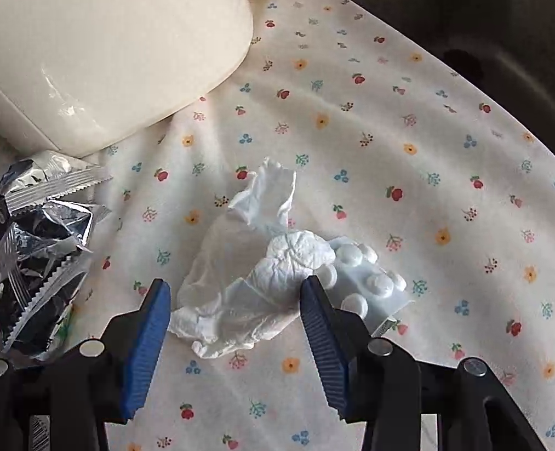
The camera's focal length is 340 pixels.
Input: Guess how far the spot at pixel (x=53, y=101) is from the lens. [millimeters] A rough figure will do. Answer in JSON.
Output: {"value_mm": 143}
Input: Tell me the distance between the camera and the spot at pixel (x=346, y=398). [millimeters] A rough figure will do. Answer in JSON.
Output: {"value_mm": 71}
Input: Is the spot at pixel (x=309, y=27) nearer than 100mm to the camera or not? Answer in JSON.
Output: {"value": false}
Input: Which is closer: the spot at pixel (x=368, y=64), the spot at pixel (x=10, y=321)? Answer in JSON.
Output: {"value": "spot at pixel (x=10, y=321)"}
